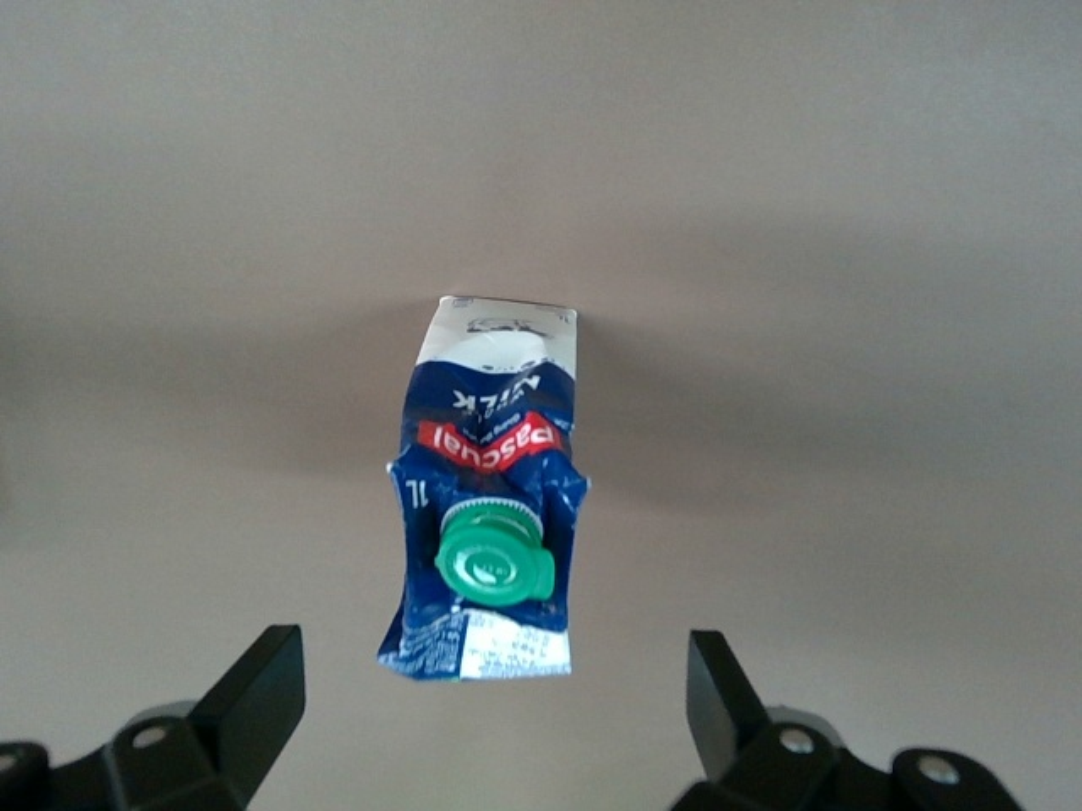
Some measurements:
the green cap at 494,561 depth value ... 0.19 m.
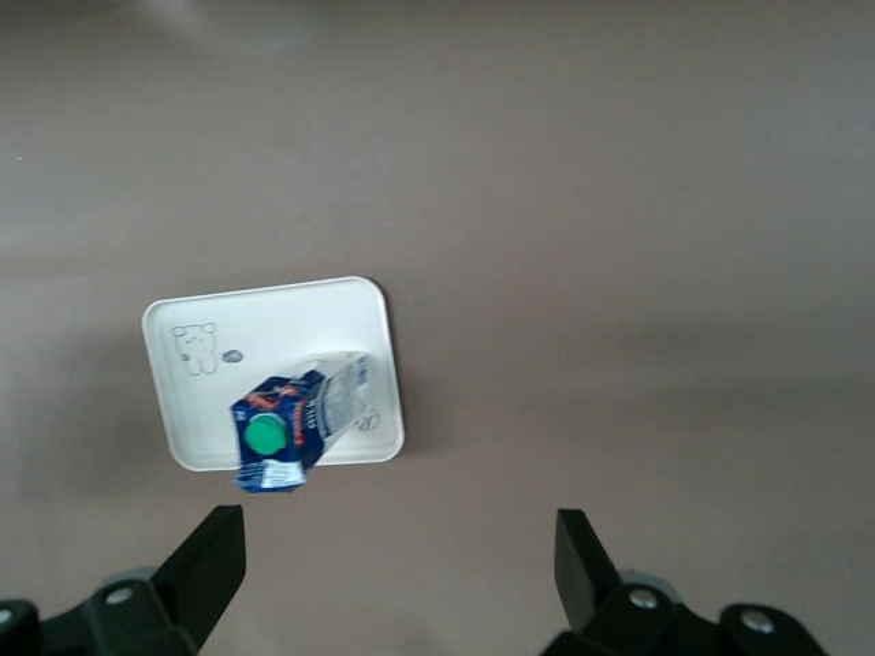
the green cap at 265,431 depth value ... 0.44 m.
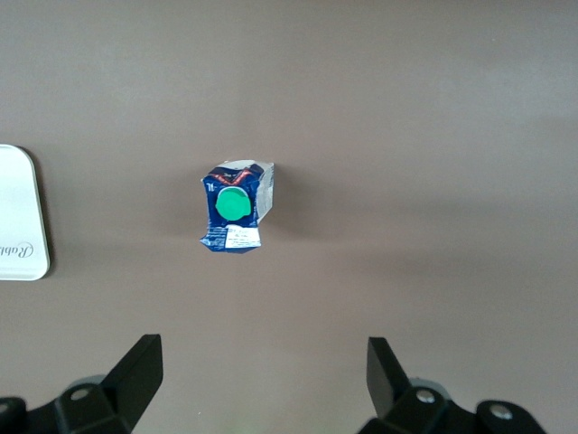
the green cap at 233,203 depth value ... 0.35 m.
